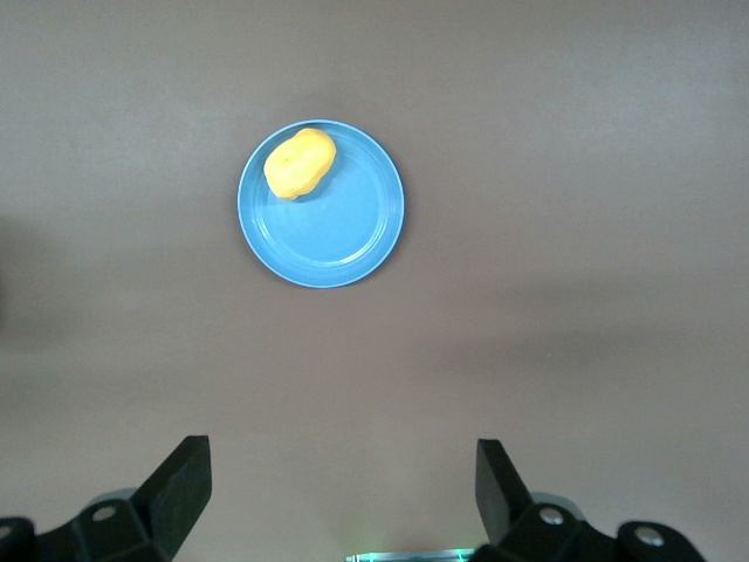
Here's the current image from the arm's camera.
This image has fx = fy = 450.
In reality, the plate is 20.1 cm wide.
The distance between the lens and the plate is 56.6 cm.
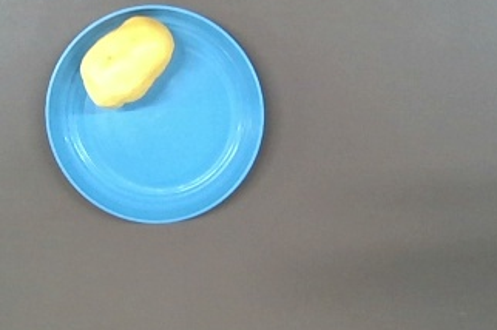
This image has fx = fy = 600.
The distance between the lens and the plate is 56.5 cm.
